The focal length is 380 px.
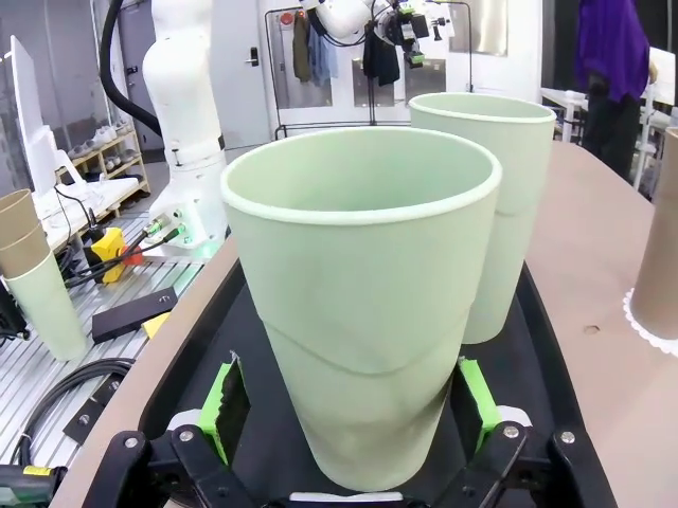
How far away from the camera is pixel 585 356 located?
0.769 feet

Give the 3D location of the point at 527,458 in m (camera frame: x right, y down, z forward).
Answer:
(0.048, 0.051, 0.083)

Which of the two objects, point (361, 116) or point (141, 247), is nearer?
point (141, 247)

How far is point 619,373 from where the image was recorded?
21.6 centimetres

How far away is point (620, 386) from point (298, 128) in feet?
13.36

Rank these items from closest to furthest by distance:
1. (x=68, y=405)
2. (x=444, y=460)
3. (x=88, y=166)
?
(x=444, y=460)
(x=68, y=405)
(x=88, y=166)

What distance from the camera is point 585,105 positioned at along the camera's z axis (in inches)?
84.53

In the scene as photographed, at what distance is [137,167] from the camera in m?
3.05

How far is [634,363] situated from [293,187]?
266 millimetres

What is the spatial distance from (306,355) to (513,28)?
4.23 m

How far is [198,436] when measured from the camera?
90 millimetres

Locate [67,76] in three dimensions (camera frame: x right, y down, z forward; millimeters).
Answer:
(-2236, -1534, 2271)

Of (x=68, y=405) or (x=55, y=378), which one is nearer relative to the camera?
(x=68, y=405)

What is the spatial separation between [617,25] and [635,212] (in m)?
1.65

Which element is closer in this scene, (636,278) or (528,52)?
(636,278)

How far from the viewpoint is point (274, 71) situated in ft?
11.90

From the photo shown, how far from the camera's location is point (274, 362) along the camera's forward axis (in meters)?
0.26

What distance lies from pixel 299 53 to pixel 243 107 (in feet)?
2.84

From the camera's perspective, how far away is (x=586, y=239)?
36.8 centimetres

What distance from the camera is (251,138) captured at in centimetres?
396.7

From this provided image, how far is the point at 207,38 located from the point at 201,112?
0.449 feet

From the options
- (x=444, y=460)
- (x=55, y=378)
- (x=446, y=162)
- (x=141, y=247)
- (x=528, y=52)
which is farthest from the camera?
(x=528, y=52)

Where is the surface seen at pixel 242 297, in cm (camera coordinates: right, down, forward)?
(-8.6, 2.8, 32.0)
